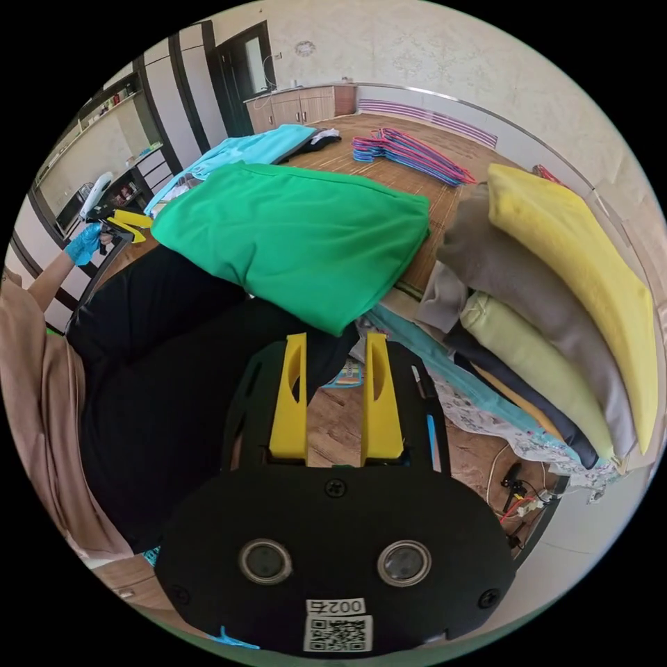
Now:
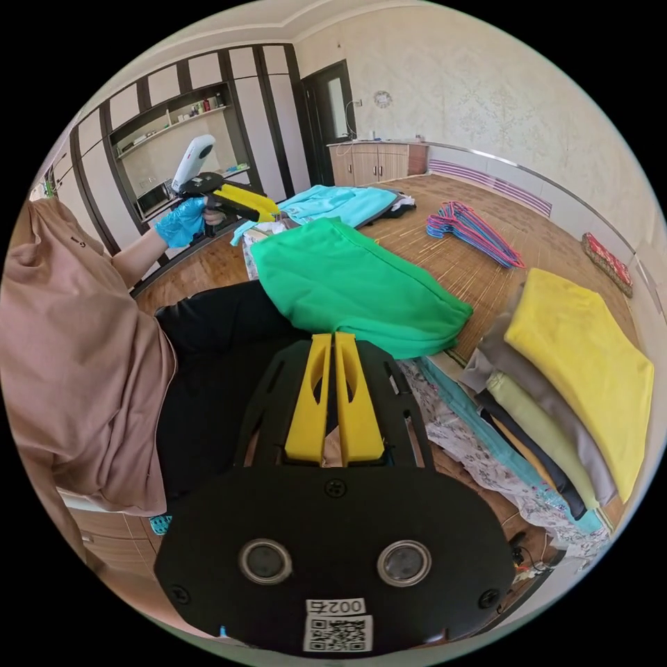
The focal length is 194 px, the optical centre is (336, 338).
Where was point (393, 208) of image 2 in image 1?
[312, 141]
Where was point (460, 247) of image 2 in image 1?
[396, 169]
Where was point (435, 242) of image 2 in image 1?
[365, 166]
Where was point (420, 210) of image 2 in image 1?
[346, 142]
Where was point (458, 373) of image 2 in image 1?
[413, 310]
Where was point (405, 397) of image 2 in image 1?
on the gripper
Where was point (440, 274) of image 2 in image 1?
hidden
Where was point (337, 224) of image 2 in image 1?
[245, 166]
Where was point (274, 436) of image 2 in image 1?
on the gripper
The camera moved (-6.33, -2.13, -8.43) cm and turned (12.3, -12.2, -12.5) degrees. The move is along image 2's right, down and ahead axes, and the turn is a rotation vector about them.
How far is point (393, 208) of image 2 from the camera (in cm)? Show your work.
In image 1: (312, 141)
Lens distortion: too large to triangulate
Depth by eye ≈ 63.6 cm
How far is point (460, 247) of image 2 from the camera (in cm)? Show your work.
In image 1: (396, 169)
Lens distortion: too large to triangulate
Depth by eye ≈ 49.8 cm
